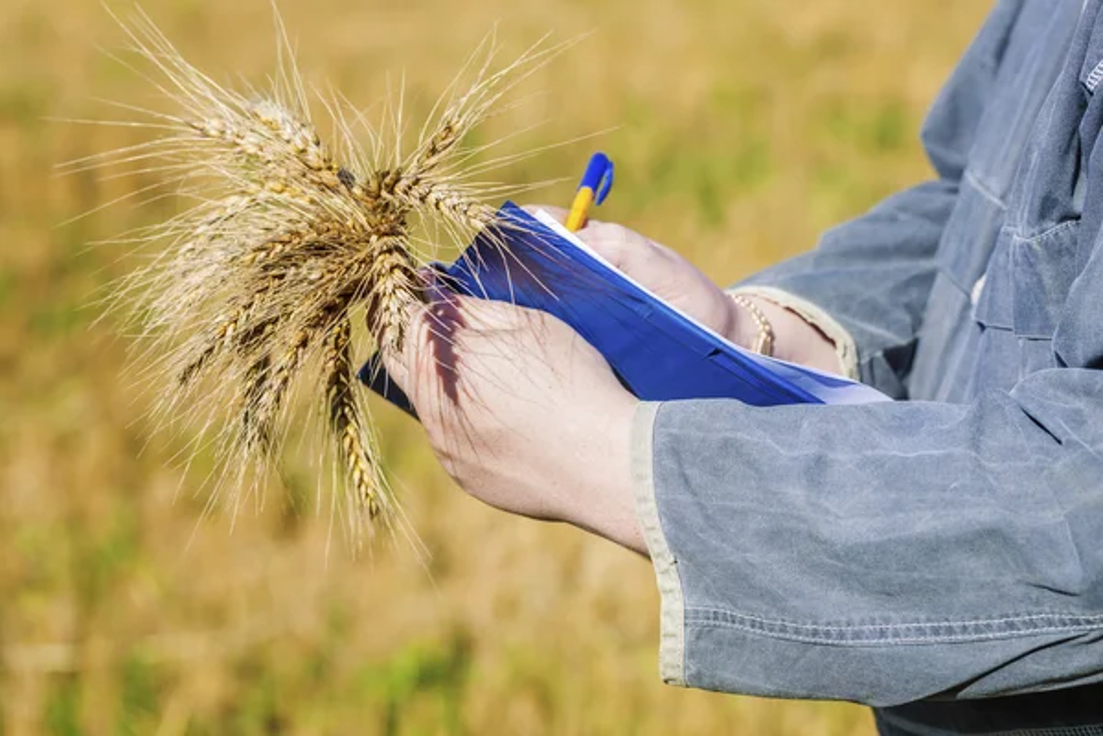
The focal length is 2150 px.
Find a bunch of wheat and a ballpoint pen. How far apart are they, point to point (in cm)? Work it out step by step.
Bunch of wheat: at (293, 251), depth ≈ 104.7 cm
Ballpoint pen: at (591, 190), depth ≈ 113.8 cm
Difference across the image ≈ 15.2 cm
Depth difference = 113.8 − 104.7 = 9.1 cm
Straight-line distance = √(difference across the image² + depth difference²) = √(15.2² + 9.1²) = 17.7 cm
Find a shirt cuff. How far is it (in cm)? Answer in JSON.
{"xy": [659, 552], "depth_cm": 95.3}
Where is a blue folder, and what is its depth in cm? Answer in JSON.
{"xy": [622, 324], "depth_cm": 106.2}
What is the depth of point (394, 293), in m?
1.017
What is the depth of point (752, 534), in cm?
94.7
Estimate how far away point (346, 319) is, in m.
1.047
